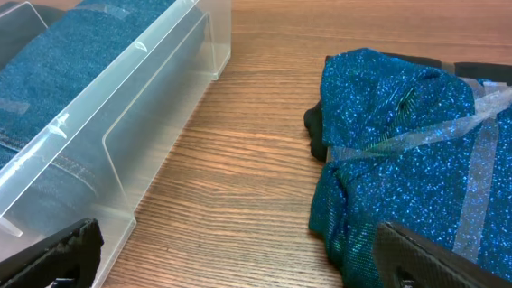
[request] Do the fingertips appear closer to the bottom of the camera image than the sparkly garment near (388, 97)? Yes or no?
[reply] Yes.
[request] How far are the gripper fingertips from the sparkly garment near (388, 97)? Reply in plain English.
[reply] It's 0.168 m.
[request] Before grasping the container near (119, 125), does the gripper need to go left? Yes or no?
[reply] Yes
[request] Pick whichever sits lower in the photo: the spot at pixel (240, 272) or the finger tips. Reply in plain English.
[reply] In the photo, the spot at pixel (240, 272) appears lower than the finger tips.
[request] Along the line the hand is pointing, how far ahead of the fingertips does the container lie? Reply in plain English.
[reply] Something like 0.102 m.
